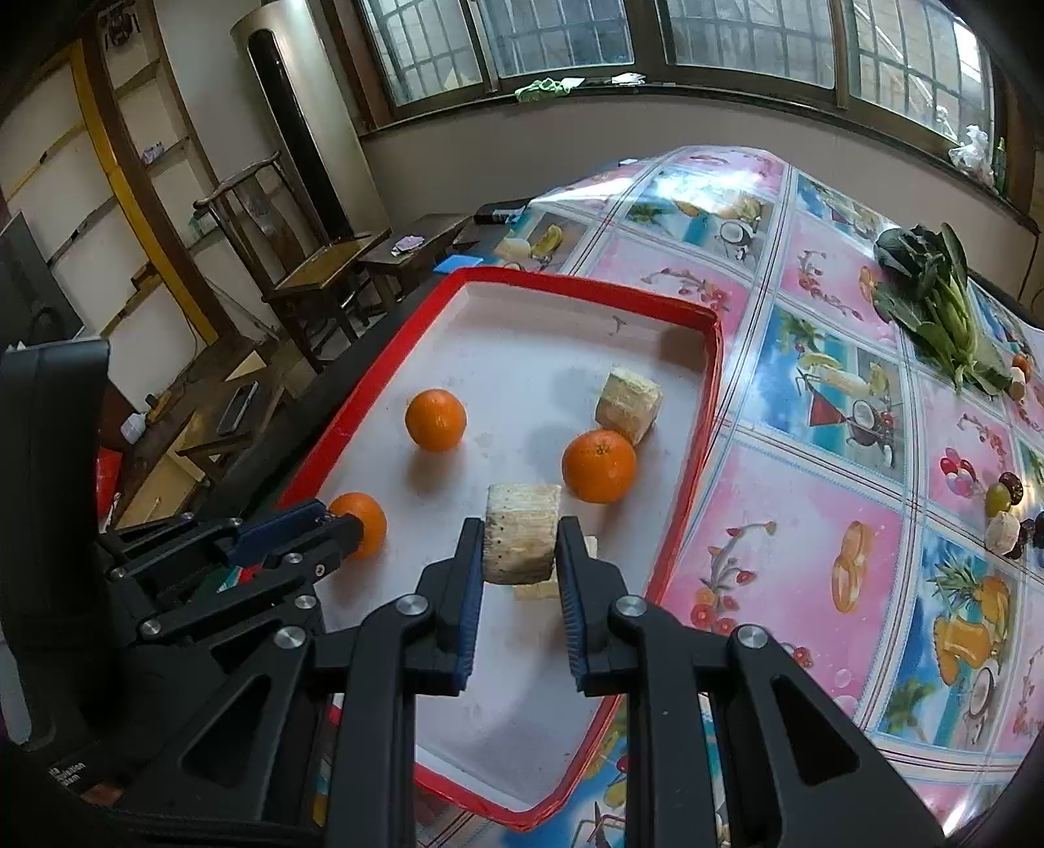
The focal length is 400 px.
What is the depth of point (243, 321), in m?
1.53
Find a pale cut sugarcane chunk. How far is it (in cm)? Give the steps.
Location: (522, 532)
Edges: (517, 585), (523, 484)
Apparent span = √((523 - 517)² + (585 - 484)²) = 101 px
Real span ≈ 2.8 cm
Distance = focal length × real span / apparent span = 400 × 2.8 / 101 = 11.1 cm
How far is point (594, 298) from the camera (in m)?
0.26
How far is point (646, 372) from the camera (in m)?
0.23
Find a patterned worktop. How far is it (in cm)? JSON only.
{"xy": [842, 470], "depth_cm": 17.1}
